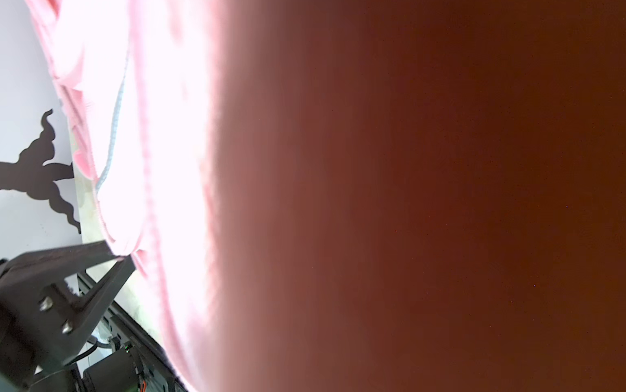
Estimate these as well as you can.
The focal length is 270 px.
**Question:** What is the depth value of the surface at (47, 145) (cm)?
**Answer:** 49.2 centimetres.

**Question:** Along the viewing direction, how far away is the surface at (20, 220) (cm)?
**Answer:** 47.5 centimetres.

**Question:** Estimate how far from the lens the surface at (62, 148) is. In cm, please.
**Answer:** 51.2 centimetres.

